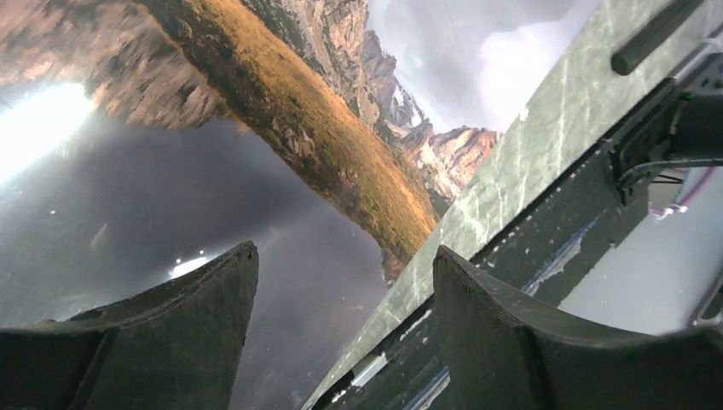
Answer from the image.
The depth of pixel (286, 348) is 8.6 in.
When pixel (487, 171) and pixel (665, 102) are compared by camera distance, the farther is pixel (665, 102).
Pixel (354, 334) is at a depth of 9.5 in.
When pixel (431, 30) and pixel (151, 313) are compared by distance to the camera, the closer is pixel (151, 313).
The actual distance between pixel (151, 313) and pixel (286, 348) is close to 6.0 in.
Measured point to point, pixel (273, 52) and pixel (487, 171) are 6.7 in apart.
